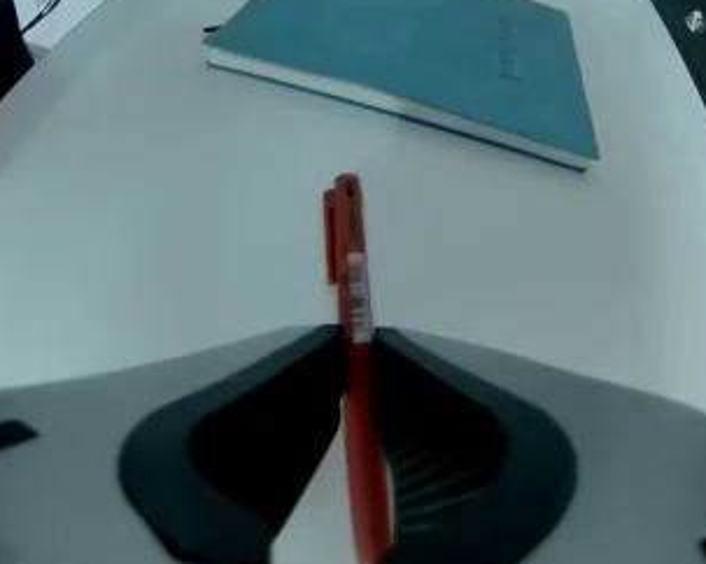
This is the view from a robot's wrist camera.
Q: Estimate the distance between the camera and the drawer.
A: The camera can't see the drawer from here.
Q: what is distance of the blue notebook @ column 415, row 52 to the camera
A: The depth is 6.2 inches.
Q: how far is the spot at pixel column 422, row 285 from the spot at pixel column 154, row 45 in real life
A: They're about 8.2 inches apart.
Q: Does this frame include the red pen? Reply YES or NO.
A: YES
